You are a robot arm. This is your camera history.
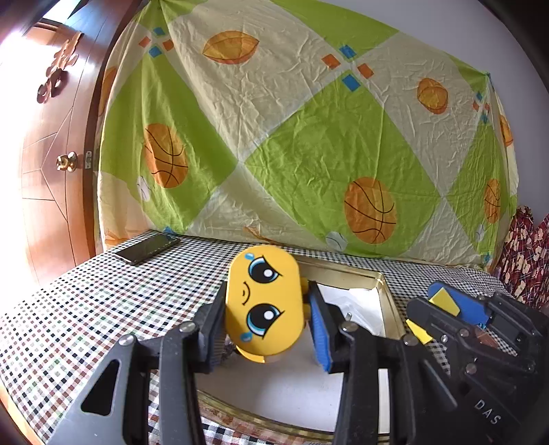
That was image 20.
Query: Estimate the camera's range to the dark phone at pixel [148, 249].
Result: roughly 39.5 cm
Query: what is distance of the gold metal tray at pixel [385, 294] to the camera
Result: roughly 26.7 cm
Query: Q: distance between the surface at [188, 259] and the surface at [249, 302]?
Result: roughly 33.7 cm
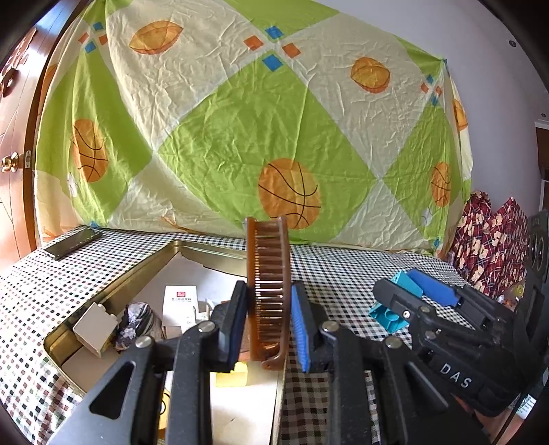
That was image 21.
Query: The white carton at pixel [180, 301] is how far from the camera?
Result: roughly 21.3 cm
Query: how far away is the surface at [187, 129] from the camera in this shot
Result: roughly 37.3 cm
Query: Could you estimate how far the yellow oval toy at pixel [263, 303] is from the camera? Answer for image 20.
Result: roughly 9.6 cm
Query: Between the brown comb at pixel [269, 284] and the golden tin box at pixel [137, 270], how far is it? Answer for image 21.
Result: roughly 20.6 cm
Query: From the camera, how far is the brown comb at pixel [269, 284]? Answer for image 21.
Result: roughly 11.3 cm
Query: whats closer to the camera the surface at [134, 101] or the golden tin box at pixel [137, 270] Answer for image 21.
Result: the golden tin box at pixel [137, 270]
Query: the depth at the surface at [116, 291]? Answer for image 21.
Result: roughly 18.9 cm
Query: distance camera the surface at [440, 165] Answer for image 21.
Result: roughly 50.0 cm
